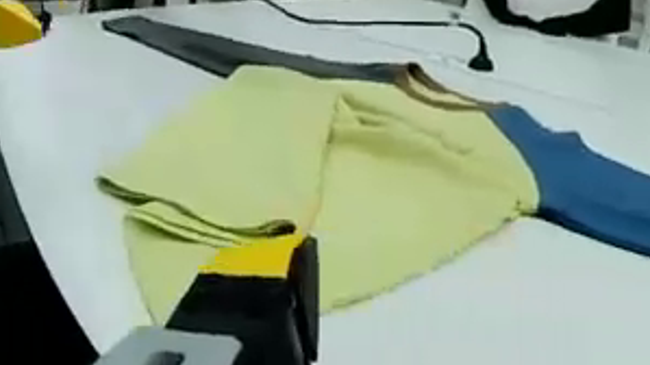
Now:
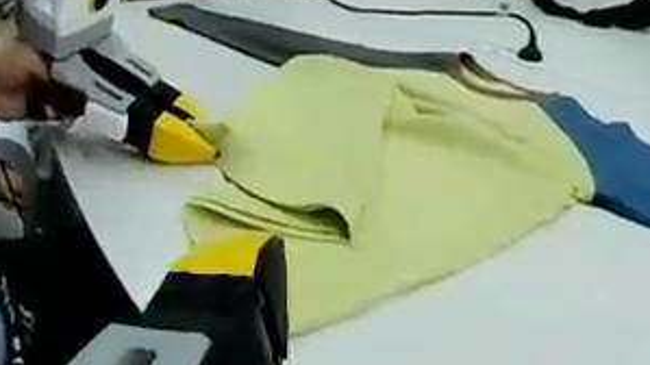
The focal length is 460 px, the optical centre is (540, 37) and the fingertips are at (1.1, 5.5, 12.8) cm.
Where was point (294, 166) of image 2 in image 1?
[230, 179]
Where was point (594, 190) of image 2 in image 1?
[539, 202]
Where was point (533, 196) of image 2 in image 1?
[476, 209]
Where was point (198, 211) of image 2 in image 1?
[137, 225]
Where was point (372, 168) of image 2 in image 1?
[312, 181]
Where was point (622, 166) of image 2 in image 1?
[570, 176]
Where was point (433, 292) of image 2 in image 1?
[375, 305]
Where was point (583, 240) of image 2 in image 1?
[527, 252]
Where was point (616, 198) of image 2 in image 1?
[562, 210]
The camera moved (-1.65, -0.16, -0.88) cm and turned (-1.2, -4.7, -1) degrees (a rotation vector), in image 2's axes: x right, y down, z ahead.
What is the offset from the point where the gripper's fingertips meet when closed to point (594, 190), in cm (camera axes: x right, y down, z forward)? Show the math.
In image 1: (539, 202)
Lens distortion: too large to triangulate
Estimated depth ≈ 32.3 cm
Right of the camera ≈ 4.0 cm
Down from the camera ≈ 11.2 cm
From the fingertips = (right, down, depth) - fingertips = (4.0, 11.2, 32.3) - (1.1, 5.5, 12.8) = (2.9, 5.7, 19.5) cm
Between the fingers? no
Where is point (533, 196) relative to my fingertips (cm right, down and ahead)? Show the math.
In image 1: (476, 209)
Lens distortion: too large to triangulate
Estimated depth ≈ 30.2 cm
Right of the camera ≈ -0.4 cm
Down from the camera ≈ 10.9 cm
From the fingertips = (right, down, depth) - fingertips = (-0.4, 10.9, 30.2) - (1.1, 5.5, 12.8) = (-1.5, 5.4, 17.4) cm
Between the fingers? no
